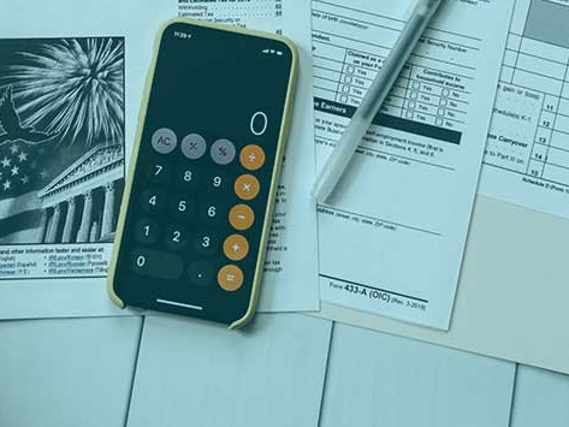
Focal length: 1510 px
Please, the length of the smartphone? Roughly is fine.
Looks like 146 mm.

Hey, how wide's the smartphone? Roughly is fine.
Close to 73 mm.

